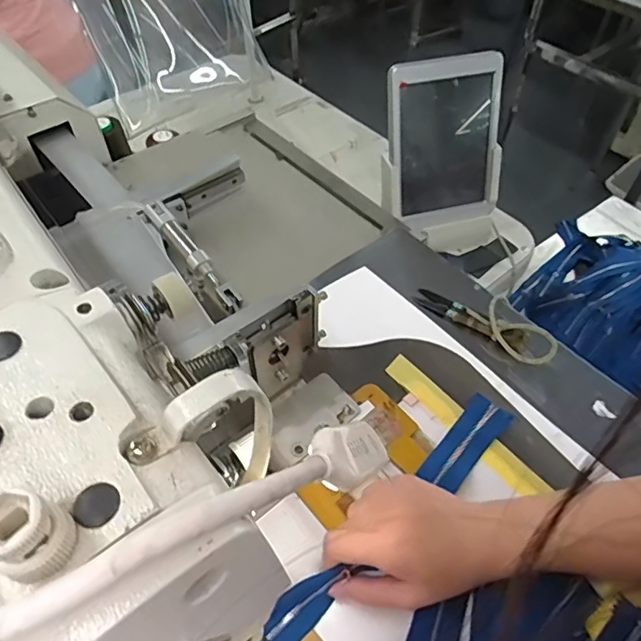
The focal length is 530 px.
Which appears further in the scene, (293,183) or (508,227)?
(508,227)

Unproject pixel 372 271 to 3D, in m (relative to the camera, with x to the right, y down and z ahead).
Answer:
(0.057, -0.053, 0.571)

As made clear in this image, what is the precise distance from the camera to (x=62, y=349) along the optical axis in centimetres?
18.7

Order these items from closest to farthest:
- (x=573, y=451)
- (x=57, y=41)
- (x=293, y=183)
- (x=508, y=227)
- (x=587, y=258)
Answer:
(x=573, y=451), (x=293, y=183), (x=508, y=227), (x=587, y=258), (x=57, y=41)

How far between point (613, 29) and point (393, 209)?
201.7cm

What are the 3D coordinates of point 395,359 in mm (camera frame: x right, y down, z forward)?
(70, 37, 495)

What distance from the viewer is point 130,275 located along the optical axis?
0.421 m

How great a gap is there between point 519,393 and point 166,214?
0.351 meters

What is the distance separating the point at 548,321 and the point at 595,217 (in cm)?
35.0

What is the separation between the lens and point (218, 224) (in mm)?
587

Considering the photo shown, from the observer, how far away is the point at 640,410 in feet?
1.514

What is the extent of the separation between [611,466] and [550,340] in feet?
0.391

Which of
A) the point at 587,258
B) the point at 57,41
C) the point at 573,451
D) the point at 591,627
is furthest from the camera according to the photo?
the point at 57,41

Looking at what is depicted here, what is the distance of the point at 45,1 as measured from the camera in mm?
1119

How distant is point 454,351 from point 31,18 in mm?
1162

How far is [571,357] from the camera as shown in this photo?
49.6 cm

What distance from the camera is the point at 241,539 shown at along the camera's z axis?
16.0cm

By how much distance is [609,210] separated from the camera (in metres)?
1.039

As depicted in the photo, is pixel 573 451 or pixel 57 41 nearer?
pixel 573 451

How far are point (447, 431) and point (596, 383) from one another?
0.497 ft

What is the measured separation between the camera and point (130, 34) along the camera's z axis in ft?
2.568

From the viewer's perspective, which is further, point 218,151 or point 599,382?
point 218,151

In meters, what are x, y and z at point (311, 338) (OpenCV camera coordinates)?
(-0.008, 0.015, 0.448)
